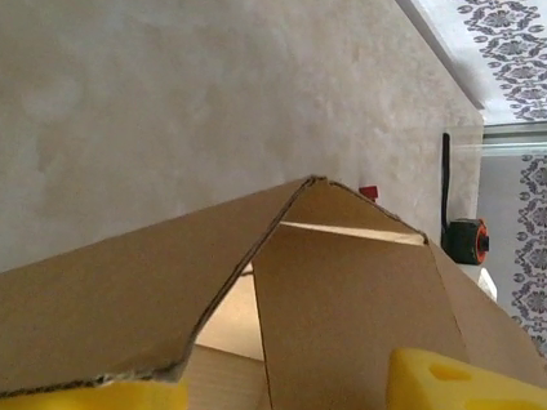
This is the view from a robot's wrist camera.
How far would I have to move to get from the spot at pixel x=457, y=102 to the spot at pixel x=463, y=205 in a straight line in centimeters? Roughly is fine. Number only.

13

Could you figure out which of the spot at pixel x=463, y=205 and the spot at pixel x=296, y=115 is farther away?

spot at pixel x=463, y=205

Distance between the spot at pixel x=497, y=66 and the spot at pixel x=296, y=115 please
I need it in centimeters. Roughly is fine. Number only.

37

